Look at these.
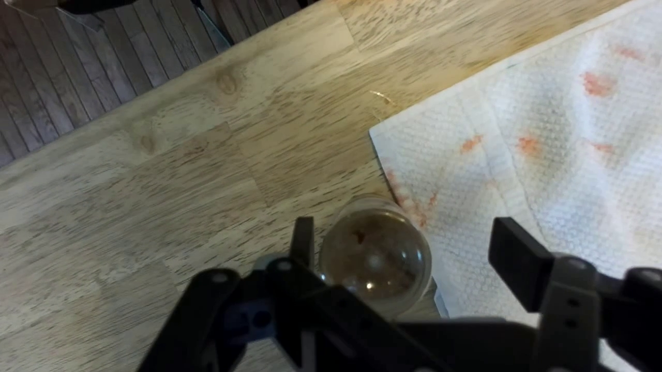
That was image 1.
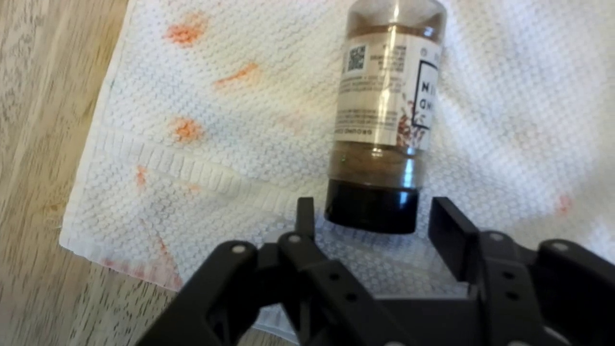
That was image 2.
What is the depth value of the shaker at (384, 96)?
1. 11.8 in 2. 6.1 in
2
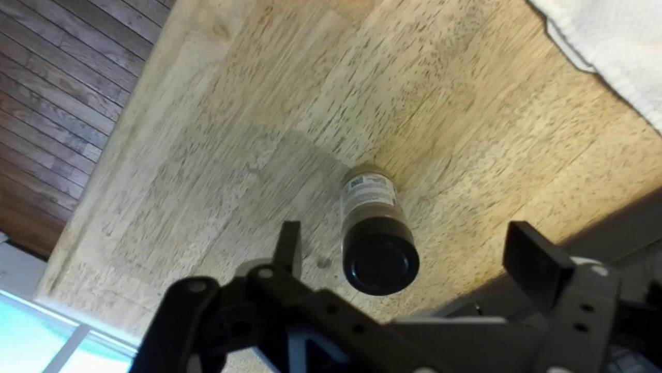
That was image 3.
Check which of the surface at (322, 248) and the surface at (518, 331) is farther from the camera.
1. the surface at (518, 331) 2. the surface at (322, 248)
2
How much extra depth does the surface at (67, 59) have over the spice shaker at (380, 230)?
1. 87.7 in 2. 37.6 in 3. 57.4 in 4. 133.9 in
2
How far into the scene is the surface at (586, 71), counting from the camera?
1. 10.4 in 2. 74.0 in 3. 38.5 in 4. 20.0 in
1
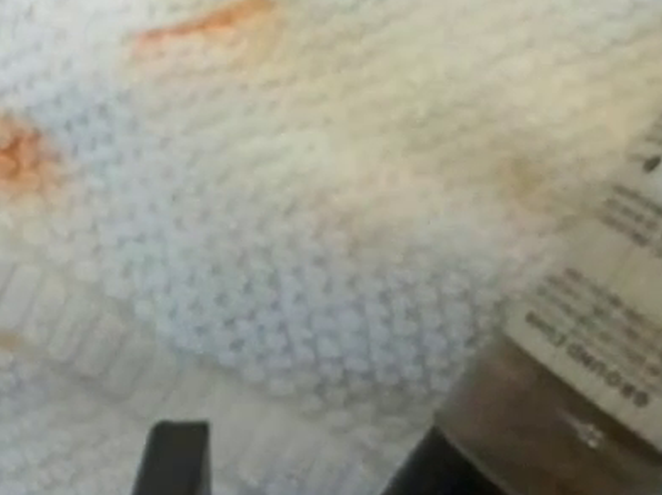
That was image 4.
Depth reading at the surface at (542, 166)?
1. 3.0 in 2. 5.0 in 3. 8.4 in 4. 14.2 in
3
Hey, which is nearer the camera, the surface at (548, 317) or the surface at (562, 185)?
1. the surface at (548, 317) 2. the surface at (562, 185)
1
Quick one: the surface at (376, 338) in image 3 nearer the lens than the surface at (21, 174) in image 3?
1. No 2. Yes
2
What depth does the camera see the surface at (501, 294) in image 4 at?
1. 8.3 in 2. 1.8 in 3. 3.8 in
1
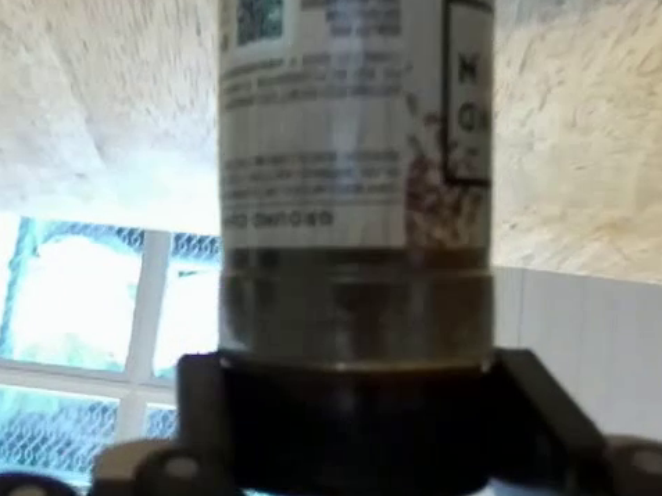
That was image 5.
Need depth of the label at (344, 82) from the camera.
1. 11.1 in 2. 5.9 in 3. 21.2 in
2
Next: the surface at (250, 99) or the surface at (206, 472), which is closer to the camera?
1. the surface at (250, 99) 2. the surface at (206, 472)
2
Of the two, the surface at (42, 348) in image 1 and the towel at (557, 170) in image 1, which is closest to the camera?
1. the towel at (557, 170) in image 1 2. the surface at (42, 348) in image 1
1
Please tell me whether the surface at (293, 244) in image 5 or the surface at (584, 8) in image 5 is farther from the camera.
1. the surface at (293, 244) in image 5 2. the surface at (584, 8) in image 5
2
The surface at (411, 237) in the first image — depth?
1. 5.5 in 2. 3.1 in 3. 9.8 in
1
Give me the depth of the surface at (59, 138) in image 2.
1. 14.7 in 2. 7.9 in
2
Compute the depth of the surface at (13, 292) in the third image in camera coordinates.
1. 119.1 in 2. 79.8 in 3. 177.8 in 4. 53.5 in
4
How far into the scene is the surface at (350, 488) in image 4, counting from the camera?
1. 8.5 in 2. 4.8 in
1
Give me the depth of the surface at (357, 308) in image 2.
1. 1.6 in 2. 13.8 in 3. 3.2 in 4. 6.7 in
3
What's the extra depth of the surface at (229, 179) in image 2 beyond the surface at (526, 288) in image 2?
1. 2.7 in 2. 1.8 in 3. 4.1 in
3
